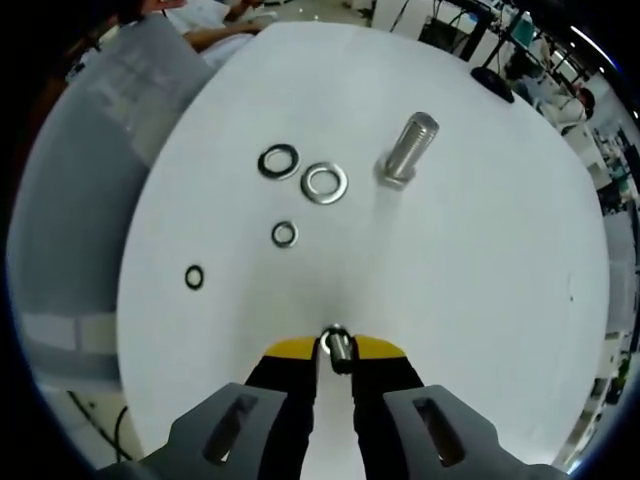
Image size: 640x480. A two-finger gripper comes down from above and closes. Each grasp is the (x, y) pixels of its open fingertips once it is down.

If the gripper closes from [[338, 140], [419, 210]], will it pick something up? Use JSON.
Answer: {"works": false, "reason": "misses"}

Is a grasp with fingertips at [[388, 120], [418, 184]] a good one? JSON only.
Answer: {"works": true}

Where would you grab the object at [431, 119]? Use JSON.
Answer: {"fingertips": [[382, 134], [432, 168]]}

